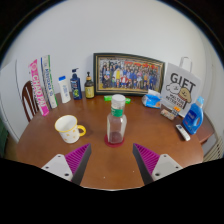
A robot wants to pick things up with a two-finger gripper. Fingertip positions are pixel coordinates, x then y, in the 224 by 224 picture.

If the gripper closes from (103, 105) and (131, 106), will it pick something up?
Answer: Yes

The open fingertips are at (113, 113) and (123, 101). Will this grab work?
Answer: Yes

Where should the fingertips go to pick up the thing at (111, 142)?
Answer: [[105, 103], [130, 111]]

